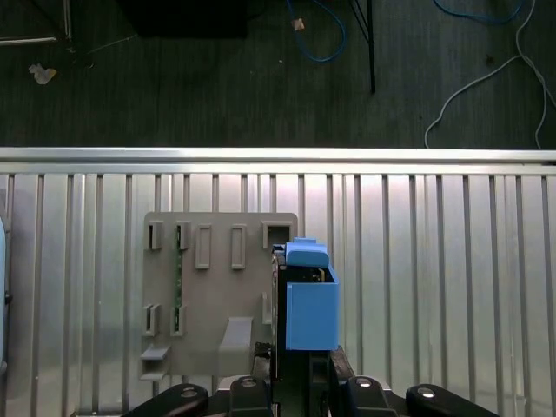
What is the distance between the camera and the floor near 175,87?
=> 130.4 centimeters.
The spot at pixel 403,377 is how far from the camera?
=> 47.4 centimeters.
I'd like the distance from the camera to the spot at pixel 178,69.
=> 130.9 centimeters.
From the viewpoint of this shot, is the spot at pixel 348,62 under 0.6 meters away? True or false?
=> False.
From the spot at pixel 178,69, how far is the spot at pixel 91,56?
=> 33.3 centimeters.
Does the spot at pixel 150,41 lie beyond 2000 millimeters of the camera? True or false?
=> False.
